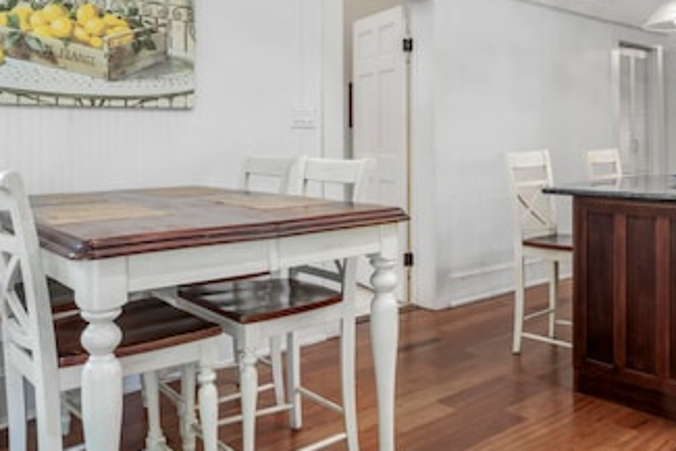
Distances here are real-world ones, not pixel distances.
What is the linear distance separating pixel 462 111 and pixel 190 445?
2785 mm

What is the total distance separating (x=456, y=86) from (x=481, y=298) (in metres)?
1.45

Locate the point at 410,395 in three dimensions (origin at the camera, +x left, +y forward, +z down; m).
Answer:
(-0.32, 2.87, 0.72)

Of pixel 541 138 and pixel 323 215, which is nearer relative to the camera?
pixel 323 215

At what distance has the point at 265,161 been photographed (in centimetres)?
276

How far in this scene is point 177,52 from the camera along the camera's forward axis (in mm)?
2932

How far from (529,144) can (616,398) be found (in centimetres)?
240

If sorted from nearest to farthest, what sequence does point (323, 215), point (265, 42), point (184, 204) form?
1. point (323, 215)
2. point (184, 204)
3. point (265, 42)

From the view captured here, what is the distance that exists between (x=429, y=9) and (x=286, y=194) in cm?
208

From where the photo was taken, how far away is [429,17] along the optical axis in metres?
4.01

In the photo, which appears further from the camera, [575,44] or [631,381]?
[575,44]

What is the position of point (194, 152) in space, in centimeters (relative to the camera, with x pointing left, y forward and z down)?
(67, 307, -35)

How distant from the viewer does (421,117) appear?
4152 millimetres

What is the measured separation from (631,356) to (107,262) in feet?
6.93

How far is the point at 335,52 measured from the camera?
11.5 ft

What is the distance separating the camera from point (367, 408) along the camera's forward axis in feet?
9.01

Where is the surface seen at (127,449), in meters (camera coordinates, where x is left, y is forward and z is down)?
(0.73, 2.45, 0.78)

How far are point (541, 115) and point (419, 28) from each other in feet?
4.34

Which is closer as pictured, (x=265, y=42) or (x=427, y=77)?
(x=265, y=42)

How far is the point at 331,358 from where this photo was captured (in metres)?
3.37

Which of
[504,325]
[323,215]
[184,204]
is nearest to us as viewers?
[323,215]

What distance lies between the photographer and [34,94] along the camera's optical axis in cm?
260

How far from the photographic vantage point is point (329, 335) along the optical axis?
12.1ft
